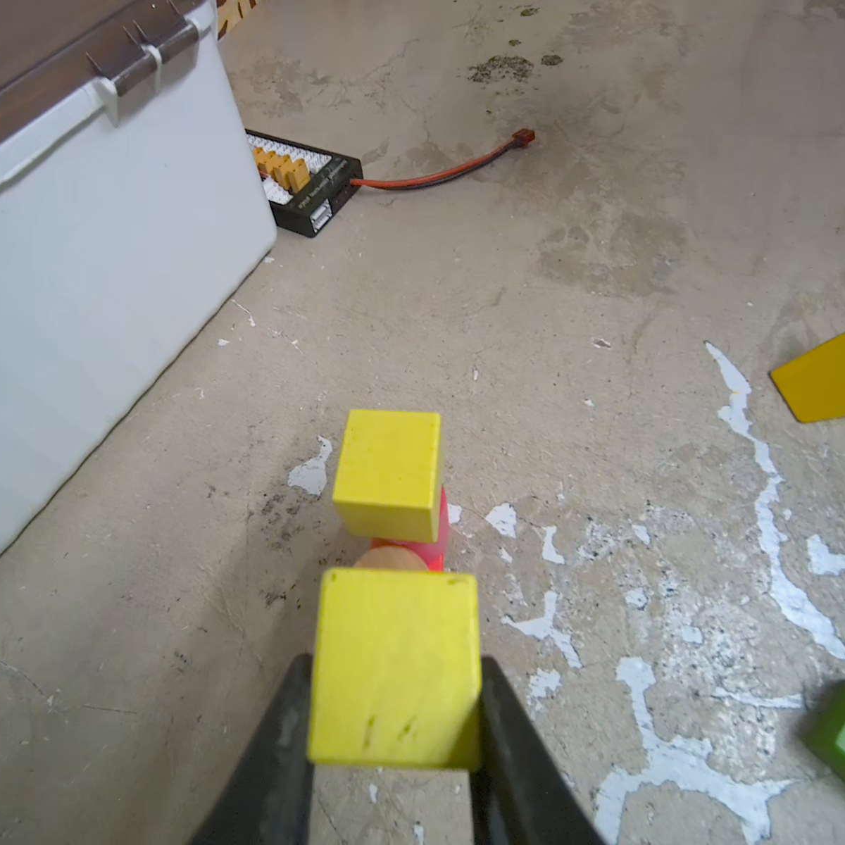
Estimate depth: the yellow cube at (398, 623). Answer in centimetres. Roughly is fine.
9 centimetres
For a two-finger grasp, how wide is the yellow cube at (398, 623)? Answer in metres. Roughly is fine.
0.03 metres
